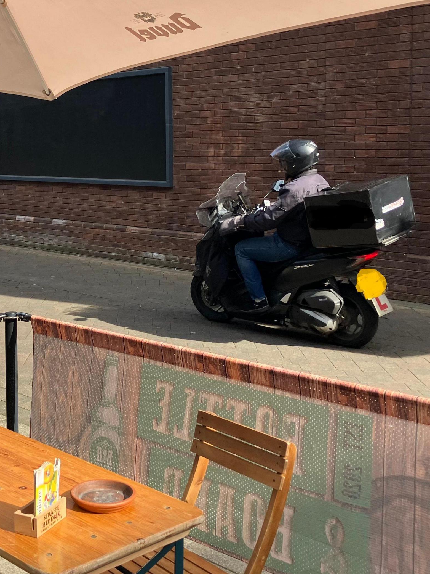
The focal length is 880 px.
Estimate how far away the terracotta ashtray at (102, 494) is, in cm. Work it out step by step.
Edge pixels: (70, 495), (135, 495)
Actual span ~ 20.0 cm
Span in the image = 135 - 70 = 65 px
Distance = focal length * actual span / span in the image = 880 * 20.0 / 65 = 270.8 cm
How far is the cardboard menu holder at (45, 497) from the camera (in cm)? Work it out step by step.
Edge pixels: (59, 458), (23, 534)
Actual span ~ 24.2 cm
Span in the image = sqrt((59 - 23)**2 + (534 - 458)**2) = 84 px
Distance = focal length * actual span / span in the image = 880 * 24.2 / 84 = 253.5 cm
